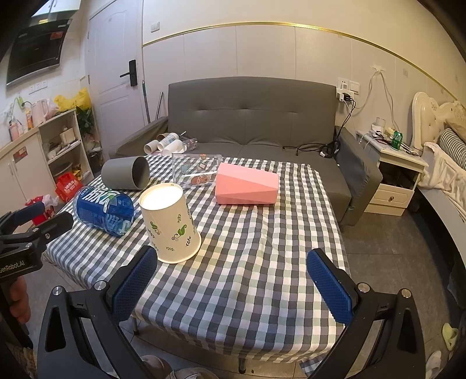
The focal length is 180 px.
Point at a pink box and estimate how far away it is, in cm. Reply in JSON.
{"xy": [238, 184], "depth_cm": 26.9}
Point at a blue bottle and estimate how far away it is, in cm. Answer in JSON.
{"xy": [109, 211], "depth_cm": 21.2}
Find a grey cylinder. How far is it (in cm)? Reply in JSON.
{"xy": [120, 173], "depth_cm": 31.0}
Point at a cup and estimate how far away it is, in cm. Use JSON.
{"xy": [174, 234], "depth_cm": 18.9}
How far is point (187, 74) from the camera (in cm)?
108.0
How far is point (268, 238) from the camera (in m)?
0.238
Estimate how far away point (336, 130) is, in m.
0.945
